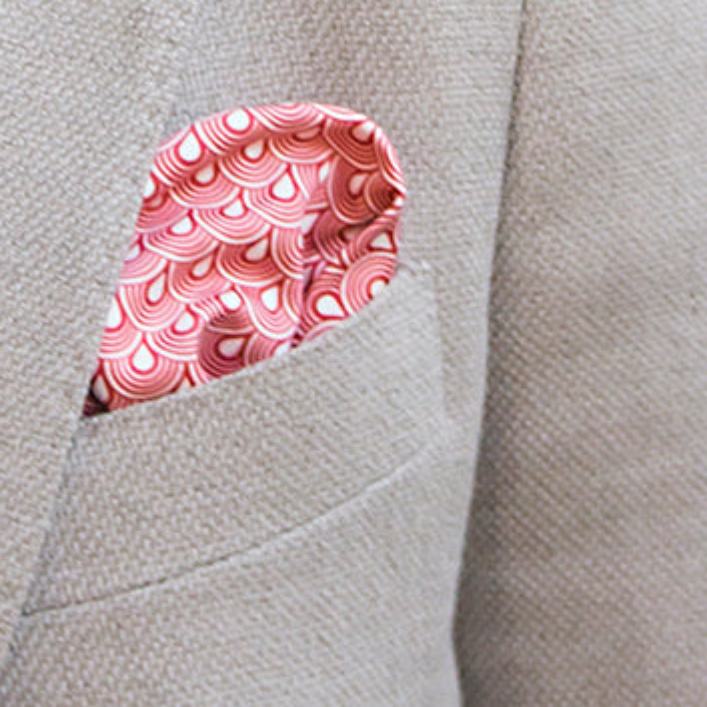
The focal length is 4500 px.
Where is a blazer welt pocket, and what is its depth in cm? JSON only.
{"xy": [247, 451], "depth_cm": 79.8}
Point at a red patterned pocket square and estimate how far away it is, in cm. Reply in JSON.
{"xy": [249, 245], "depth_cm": 80.9}
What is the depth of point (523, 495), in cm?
84.5
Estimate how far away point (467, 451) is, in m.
0.830
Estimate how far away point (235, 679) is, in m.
0.797
